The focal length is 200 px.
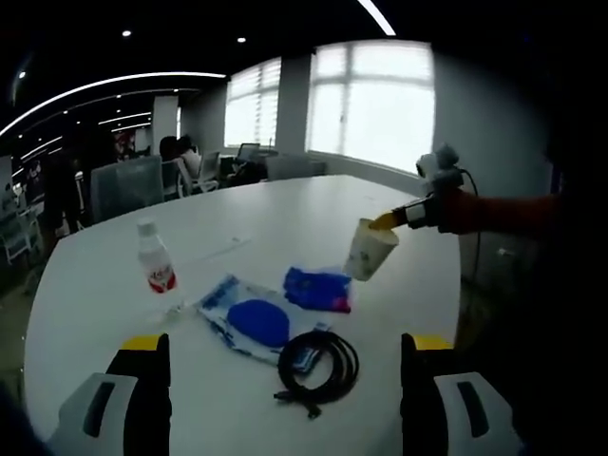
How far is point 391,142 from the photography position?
2.009m

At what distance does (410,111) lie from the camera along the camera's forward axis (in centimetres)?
166.1

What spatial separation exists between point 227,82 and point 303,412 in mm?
5723

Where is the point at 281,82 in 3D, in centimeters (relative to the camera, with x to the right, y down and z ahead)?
(-22.4, -279.7, 271.6)

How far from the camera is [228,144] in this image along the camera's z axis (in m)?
4.372

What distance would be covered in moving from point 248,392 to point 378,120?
272.4cm

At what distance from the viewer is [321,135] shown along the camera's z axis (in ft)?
8.866

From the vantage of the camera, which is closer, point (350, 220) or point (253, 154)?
point (350, 220)

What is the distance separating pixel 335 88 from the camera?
2.214m

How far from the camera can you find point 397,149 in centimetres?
199.6

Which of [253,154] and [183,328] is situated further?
[253,154]

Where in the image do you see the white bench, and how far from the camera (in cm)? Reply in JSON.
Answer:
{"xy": [285, 228], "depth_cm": 64.5}

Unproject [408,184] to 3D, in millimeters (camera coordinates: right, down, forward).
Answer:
(1334, -663, 2010)

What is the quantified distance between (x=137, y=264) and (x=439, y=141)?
2535 mm

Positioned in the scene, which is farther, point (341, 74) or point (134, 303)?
point (341, 74)

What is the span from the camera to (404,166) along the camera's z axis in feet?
6.583

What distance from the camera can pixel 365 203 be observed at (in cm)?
96.9

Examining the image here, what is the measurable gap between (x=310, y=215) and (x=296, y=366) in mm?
594
